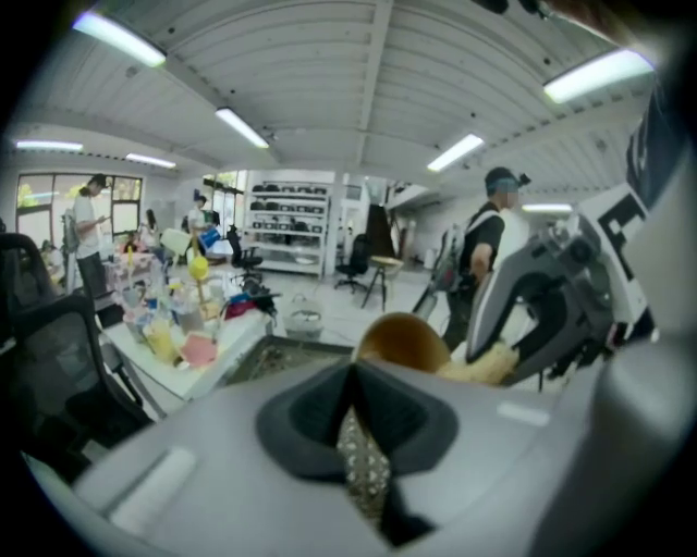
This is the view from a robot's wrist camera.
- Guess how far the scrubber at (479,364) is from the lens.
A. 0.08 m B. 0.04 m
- A
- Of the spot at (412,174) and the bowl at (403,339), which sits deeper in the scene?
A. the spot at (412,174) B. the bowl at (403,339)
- A
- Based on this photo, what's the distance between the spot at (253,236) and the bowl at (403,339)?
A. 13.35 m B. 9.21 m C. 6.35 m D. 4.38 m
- D
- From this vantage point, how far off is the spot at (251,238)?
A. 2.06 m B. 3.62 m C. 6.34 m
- B
